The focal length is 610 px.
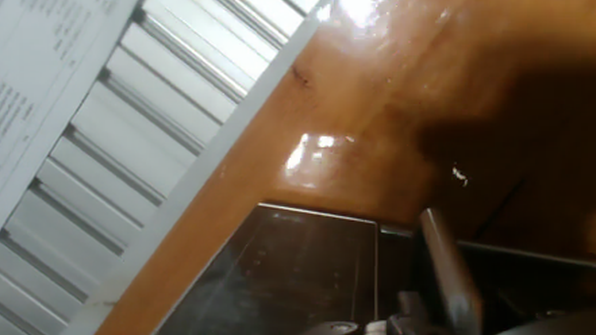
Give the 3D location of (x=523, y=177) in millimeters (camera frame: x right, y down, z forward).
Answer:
(147, 7, 388)

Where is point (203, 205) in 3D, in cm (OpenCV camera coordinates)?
(-6.3, 2.6, 41.8)

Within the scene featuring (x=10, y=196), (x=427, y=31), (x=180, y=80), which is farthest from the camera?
(x=10, y=196)

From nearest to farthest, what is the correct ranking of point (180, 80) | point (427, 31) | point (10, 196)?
point (427, 31) < point (180, 80) < point (10, 196)

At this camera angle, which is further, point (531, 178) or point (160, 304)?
point (160, 304)

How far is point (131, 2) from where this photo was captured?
398 millimetres

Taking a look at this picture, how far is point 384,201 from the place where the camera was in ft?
1.32

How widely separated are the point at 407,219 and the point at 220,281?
0.606 ft

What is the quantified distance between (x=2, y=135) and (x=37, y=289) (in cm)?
10.9

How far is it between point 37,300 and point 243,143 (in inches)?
7.29

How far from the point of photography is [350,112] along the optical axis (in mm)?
395

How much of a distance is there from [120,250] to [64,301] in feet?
0.19

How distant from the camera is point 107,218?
428 mm

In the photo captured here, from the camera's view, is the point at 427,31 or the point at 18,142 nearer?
the point at 427,31

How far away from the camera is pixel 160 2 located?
398 mm

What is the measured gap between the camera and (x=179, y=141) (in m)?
0.41

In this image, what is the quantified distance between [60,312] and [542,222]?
1.105ft

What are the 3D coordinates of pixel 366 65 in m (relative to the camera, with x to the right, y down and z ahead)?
(0.044, -0.065, 0.388)

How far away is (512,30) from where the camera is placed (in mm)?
373

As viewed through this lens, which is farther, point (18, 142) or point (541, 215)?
point (18, 142)

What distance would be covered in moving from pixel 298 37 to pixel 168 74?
0.09 m

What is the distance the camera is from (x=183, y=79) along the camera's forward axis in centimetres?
40.5

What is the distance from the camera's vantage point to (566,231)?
391 mm
